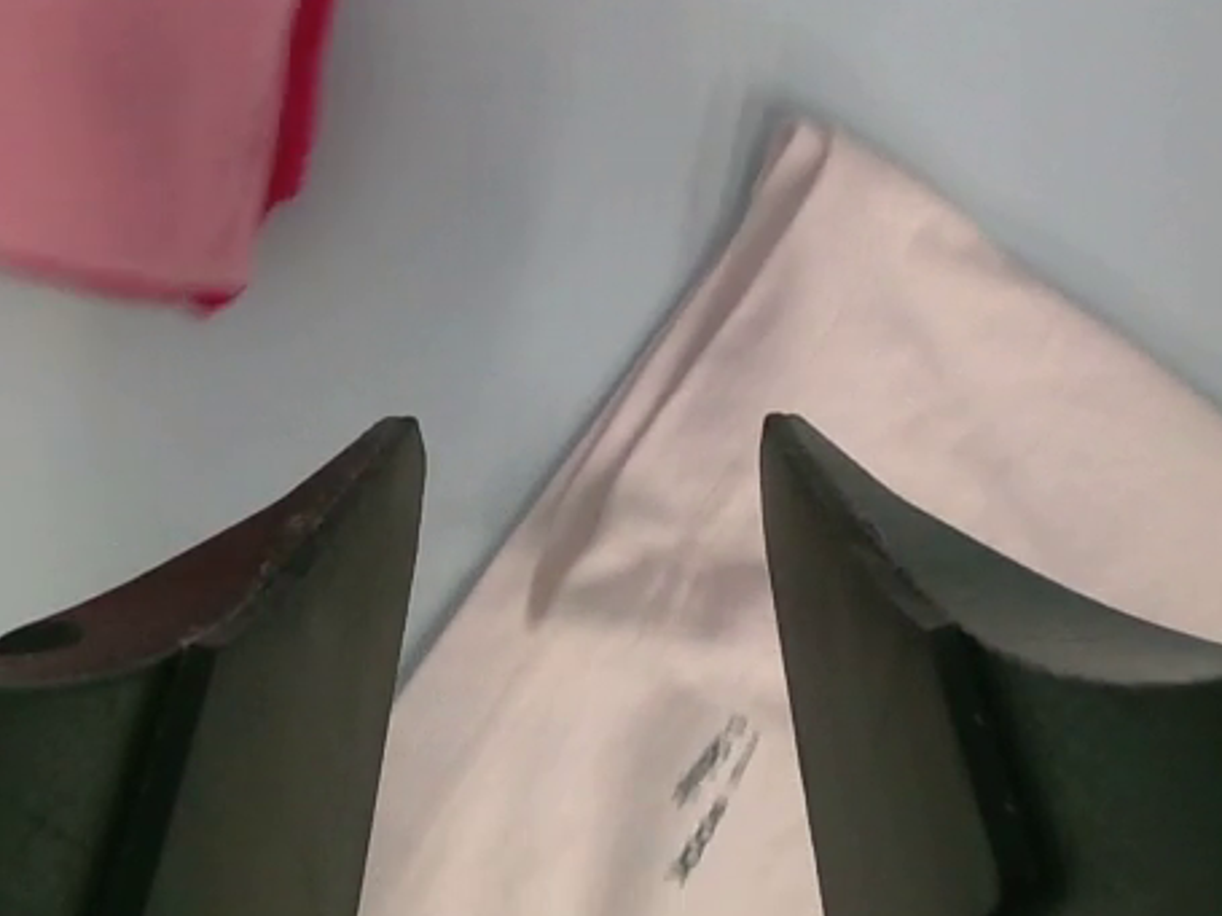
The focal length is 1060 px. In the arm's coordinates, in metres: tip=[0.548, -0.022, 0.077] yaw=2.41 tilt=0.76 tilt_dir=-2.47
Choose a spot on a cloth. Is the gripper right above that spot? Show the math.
Cloth: pixel (600, 691)
Where the gripper would land: (533, 349)
Error right in the image ~ 0.013 m
Error up in the image ~ -0.077 m
Image right, in the arm's axes = (cos(yaw), sin(yaw)) = (cos(2.41), sin(2.41)) = (-0.744, 0.668)
Image up, in the arm's axes = (-sin(yaw), cos(yaw)) = (-0.668, -0.744)
Move = error right * image right + error up * image up = 0.013 * (-0.744, 0.668) + (-0.077) * (-0.668, -0.744) = (0.042, 0.066) m
New position = tip + move = (0.548, -0.022) + (0.042, 0.066) = (0.590, 0.044) m
Length of the move = sqrt(0.042**2 + 0.066**2) = 0.078 m
Lined up (within 0.02 m)? 0.078 >= 0.02, so no
